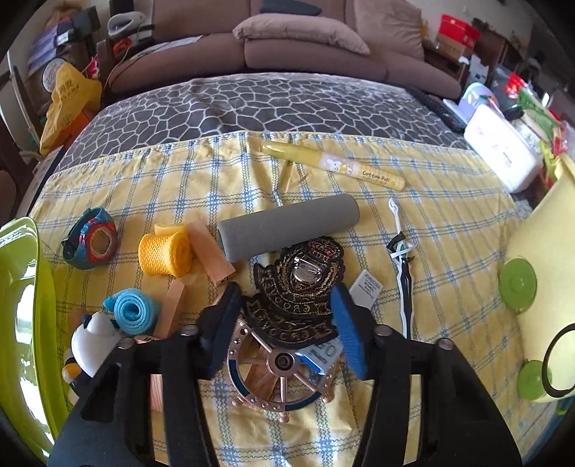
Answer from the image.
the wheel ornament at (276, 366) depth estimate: 4 in
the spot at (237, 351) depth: 4 in
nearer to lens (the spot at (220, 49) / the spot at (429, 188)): the spot at (429, 188)
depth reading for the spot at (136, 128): 10 in
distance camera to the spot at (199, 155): 8 in
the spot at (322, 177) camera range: 8 in
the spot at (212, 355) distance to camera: 3 in
